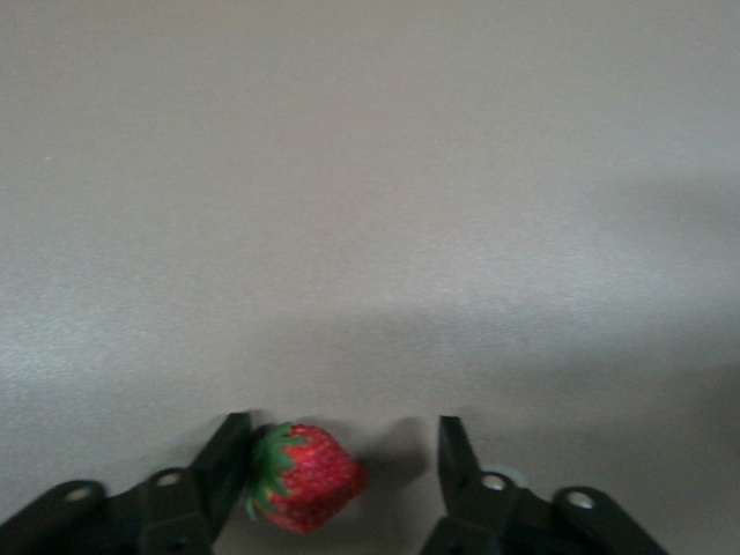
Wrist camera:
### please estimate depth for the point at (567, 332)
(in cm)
about 18.1 cm

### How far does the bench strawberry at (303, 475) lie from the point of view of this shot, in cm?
about 13.4 cm

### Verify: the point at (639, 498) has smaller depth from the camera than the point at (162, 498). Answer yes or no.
no

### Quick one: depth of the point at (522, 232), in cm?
about 18.4 cm

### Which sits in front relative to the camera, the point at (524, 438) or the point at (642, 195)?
the point at (524, 438)

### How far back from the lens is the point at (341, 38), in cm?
about 18.3 cm

